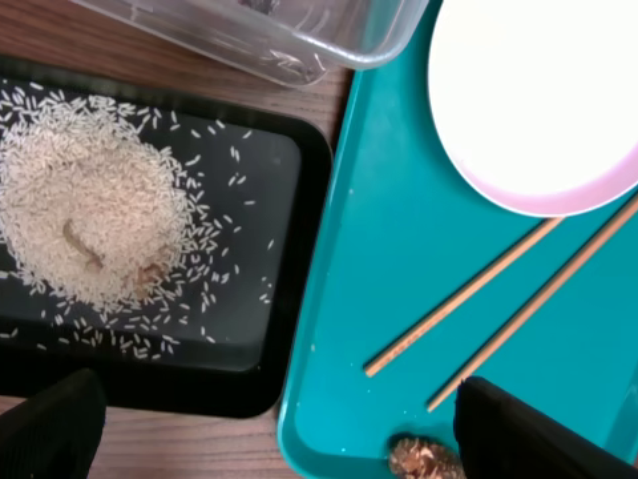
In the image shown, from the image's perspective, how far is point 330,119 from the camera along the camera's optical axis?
27.5 cm

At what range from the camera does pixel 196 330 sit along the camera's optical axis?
287 millimetres

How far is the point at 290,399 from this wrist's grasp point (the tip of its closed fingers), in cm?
22.5

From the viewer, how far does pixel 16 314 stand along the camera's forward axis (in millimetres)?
260

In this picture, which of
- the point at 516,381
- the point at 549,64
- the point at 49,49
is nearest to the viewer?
the point at 49,49

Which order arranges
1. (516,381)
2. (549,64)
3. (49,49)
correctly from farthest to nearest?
(516,381)
(549,64)
(49,49)

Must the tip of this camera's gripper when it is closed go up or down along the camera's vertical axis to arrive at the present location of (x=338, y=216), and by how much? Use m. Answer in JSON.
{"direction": "up", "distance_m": 0.049}

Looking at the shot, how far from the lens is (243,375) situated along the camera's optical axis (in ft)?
0.989

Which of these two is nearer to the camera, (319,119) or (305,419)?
(319,119)

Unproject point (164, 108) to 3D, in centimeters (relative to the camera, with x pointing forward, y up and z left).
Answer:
(25.1, 7.8, 9.3)

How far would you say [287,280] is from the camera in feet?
0.950

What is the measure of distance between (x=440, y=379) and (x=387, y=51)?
0.251 m

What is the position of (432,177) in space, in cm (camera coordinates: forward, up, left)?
(29.8, 4.1, -7.6)

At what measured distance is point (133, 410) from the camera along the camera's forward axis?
293 millimetres

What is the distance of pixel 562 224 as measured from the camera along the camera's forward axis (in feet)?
1.072

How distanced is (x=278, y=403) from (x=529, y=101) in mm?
272

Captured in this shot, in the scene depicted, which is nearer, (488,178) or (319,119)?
(319,119)

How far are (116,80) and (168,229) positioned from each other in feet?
0.303

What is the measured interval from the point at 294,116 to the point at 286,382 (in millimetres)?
178

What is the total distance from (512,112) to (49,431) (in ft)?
1.015

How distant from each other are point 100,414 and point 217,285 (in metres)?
0.193

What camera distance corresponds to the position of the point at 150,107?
0.819 ft

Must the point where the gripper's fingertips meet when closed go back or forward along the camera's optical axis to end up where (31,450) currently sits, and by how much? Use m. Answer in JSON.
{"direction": "back", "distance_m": 0.030}

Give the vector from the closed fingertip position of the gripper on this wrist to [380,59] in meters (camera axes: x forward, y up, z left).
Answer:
(0.077, 0.105, -0.033)

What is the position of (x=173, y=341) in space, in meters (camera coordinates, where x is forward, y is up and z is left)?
(0.286, -0.069, 0.099)

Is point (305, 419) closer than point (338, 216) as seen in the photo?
No

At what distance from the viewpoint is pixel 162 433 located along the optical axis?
30.2cm
